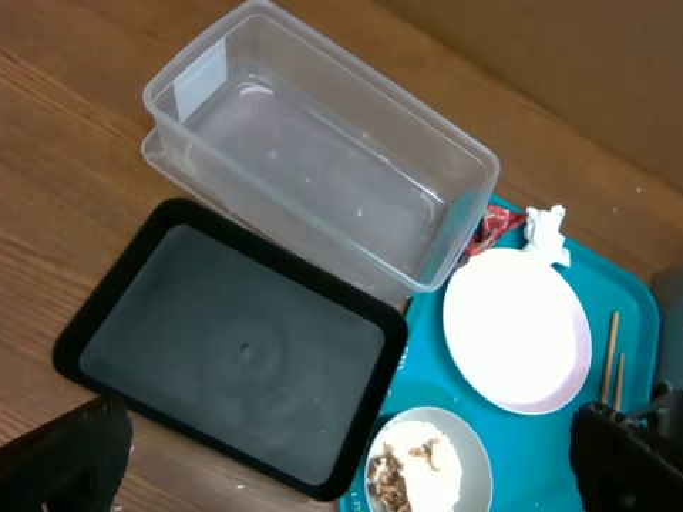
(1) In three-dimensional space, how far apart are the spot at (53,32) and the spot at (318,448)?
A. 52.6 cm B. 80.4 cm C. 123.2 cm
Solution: A.
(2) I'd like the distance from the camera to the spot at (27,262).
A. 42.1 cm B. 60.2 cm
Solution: A.
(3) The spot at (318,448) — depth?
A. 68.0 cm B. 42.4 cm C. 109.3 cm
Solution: B.
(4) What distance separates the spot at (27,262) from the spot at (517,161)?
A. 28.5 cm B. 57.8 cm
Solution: B.
